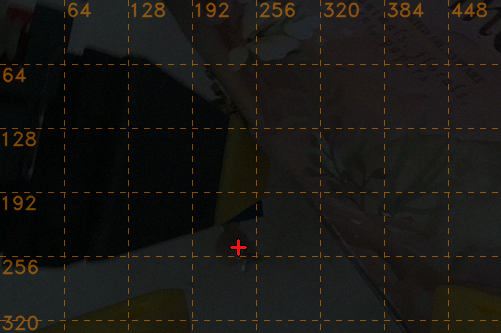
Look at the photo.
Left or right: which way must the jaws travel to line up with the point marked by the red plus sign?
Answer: left
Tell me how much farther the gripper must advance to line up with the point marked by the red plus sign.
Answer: approx. 10.8 cm
